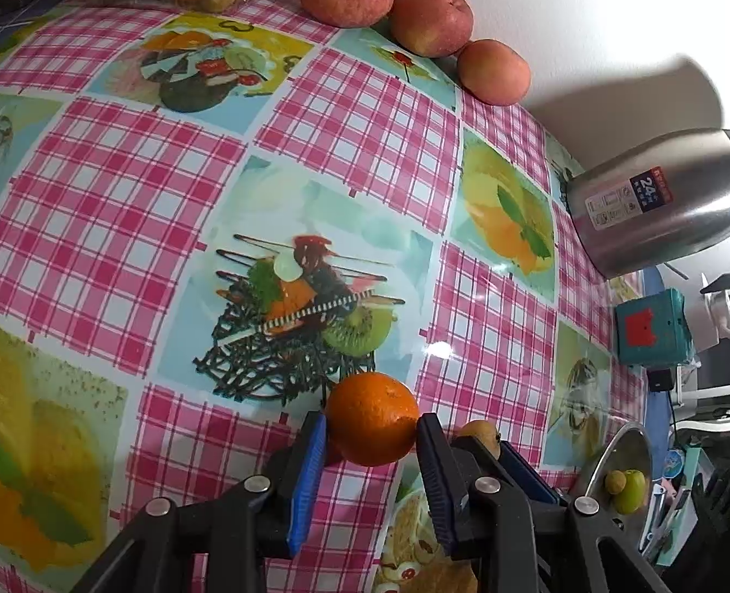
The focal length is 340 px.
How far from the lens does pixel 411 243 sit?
0.185 m

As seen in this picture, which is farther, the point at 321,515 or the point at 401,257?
the point at 401,257

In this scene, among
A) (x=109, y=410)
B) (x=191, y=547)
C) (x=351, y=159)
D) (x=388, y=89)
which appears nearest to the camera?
(x=191, y=547)

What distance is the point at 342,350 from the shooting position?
0.499 feet

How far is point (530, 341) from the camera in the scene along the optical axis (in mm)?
214

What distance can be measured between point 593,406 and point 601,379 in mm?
34

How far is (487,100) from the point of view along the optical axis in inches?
10.58

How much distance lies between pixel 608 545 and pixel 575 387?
0.223 m

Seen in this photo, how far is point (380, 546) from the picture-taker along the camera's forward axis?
5.24 inches

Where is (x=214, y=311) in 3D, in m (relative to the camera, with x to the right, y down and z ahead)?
(-0.063, 0.005, 0.131)

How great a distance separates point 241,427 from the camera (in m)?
0.123

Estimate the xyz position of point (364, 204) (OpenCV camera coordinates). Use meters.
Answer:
(0.000, -0.050, 0.177)

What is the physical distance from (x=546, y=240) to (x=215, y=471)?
28.2 cm

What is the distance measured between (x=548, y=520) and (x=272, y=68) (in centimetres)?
25.3

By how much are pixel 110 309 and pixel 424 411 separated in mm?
157

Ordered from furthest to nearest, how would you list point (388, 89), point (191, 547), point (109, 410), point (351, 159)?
point (388, 89) → point (351, 159) → point (109, 410) → point (191, 547)

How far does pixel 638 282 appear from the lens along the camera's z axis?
37.3 centimetres

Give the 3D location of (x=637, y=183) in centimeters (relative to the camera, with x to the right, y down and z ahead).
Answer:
(25.3, -11.6, 22.6)

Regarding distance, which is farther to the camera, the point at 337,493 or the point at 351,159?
the point at 351,159

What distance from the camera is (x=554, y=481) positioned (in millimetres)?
199

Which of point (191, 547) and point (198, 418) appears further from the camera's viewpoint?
point (198, 418)

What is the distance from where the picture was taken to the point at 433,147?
21.2 centimetres

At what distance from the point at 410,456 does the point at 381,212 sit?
0.425ft
